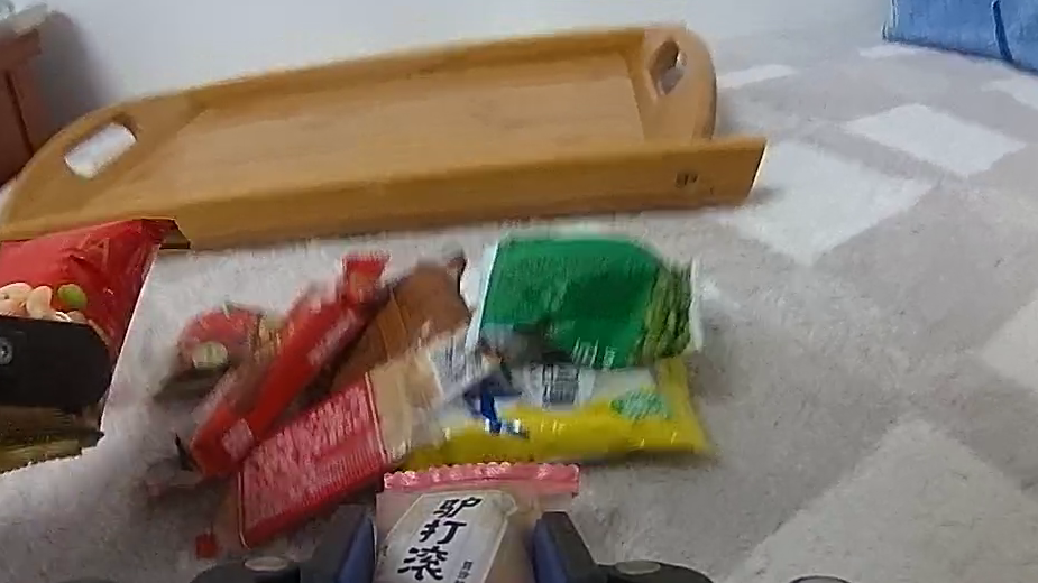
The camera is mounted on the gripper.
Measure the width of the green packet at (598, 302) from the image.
36 millimeters.
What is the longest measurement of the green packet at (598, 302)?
59 millimeters.
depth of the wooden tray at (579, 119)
410 millimeters.
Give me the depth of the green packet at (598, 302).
218 millimeters.
